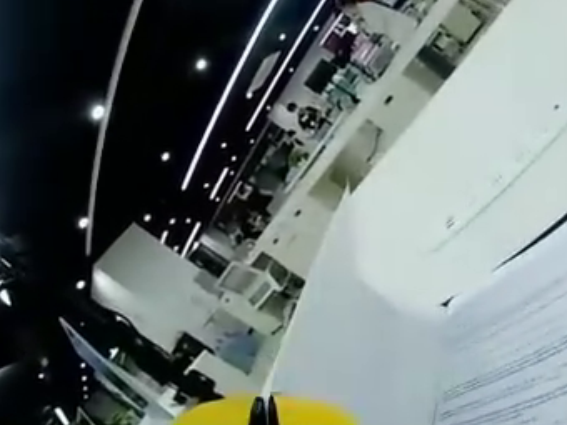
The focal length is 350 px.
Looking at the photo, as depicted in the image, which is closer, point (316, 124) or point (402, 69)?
point (402, 69)

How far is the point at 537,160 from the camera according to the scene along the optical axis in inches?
11.73

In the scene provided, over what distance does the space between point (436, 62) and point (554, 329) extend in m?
3.472

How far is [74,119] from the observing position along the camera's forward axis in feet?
9.278

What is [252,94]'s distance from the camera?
5.962 meters

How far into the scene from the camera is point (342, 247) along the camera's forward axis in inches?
32.23

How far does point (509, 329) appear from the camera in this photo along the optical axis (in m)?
0.208

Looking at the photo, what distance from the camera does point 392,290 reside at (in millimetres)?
446

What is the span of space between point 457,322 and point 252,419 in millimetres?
247

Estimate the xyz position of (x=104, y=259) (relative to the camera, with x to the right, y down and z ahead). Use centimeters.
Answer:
(-247.0, 61.3, 439.2)

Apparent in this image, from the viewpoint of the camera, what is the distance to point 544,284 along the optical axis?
0.200 m

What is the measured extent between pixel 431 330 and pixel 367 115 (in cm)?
214.6

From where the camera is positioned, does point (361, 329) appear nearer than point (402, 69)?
Yes

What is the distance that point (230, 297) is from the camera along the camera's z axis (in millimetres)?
3537

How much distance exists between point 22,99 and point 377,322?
2.951 m

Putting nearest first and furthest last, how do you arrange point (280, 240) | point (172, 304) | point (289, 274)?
1. point (280, 240)
2. point (289, 274)
3. point (172, 304)

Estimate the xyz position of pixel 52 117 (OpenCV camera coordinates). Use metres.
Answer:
(-2.013, -0.897, 2.560)

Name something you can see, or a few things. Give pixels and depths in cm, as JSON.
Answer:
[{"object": "page", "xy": [374, 332], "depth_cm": 41.5}]
